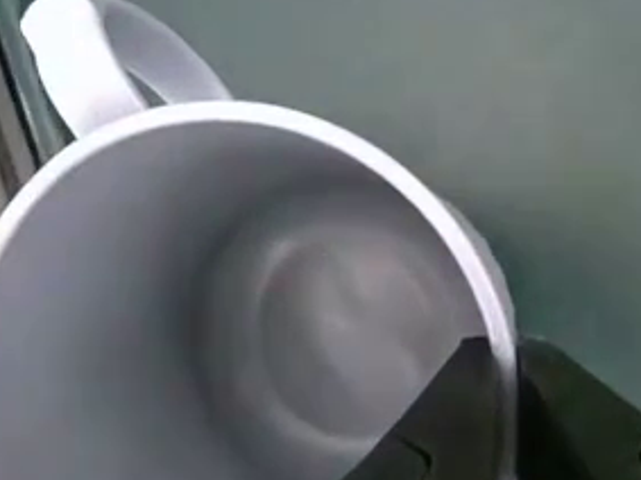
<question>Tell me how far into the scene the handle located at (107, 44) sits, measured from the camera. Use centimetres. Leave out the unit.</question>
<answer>11.3</answer>
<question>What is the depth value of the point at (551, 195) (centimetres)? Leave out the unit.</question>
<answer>21.1</answer>
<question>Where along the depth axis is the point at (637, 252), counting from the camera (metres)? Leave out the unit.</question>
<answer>0.202</answer>
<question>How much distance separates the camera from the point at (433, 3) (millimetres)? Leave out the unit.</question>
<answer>224</answer>
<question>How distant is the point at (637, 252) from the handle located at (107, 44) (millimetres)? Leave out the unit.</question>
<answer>155</answer>
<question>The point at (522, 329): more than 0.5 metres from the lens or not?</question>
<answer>No.</answer>
